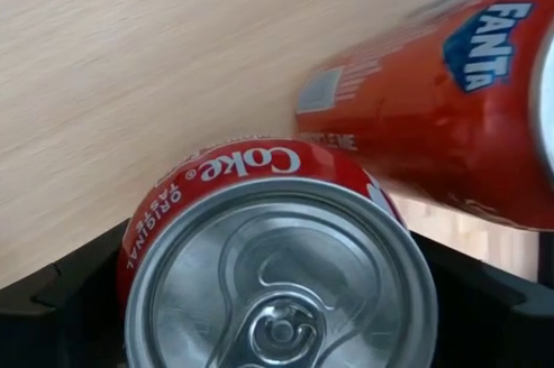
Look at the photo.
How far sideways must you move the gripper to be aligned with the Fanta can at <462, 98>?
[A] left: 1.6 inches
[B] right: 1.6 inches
B
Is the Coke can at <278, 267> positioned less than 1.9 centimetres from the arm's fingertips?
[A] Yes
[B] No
B
